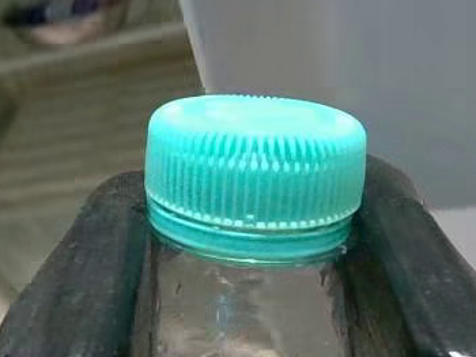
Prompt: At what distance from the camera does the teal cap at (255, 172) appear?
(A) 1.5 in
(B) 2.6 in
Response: (B)

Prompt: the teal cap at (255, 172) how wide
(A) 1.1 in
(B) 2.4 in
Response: (A)

